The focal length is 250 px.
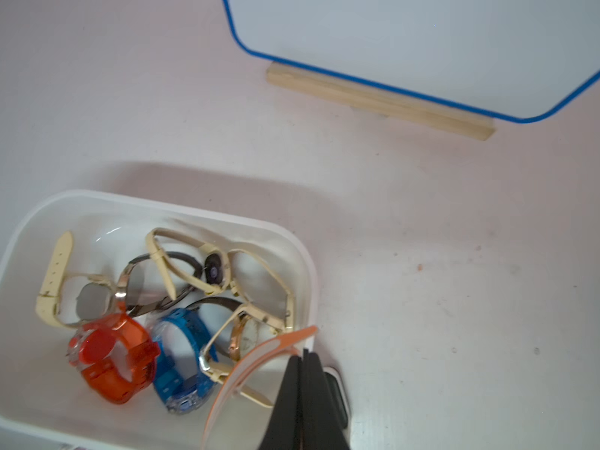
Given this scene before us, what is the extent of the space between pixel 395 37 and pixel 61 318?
37.8cm

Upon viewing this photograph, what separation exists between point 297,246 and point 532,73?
0.722 ft

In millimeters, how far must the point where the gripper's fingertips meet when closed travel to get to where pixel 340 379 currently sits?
166

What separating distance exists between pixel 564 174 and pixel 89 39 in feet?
1.86

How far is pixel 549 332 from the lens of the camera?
9.27 inches

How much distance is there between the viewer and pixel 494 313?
0.789ft

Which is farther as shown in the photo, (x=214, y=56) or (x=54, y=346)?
(x=214, y=56)

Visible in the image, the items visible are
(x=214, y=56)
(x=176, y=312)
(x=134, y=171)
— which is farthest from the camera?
(x=214, y=56)

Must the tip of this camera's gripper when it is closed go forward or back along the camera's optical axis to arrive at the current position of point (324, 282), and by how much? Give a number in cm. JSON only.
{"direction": "forward", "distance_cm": 15.5}

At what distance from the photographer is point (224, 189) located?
10.64 inches

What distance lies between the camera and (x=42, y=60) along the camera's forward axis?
0.31 metres

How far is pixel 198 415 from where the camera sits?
0.21 meters

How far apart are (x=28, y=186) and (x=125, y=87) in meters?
0.14

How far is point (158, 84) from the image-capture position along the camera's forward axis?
0.975 feet

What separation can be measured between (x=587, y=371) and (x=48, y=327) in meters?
0.51

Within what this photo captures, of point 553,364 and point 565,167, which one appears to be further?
point 565,167

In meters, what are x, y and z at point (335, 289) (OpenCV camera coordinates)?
(0.035, 0.059, 0.249)

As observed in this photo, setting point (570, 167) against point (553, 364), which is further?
point (570, 167)

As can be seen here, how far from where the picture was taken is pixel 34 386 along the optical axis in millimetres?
208

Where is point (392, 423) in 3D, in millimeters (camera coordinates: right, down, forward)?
(85, 168, 227)

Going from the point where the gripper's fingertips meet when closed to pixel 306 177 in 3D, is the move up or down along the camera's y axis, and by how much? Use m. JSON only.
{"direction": "up", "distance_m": 0.098}

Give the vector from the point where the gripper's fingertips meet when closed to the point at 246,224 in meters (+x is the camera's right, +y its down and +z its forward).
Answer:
(-0.045, -0.051, 0.103)

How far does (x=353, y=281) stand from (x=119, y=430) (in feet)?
0.70

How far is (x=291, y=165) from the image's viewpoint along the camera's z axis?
27.3cm

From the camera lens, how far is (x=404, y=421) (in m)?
0.23

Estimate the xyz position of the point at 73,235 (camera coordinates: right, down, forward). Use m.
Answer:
(-0.215, 0.009, 0.248)

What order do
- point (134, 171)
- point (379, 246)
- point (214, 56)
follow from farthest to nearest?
point (214, 56), point (134, 171), point (379, 246)
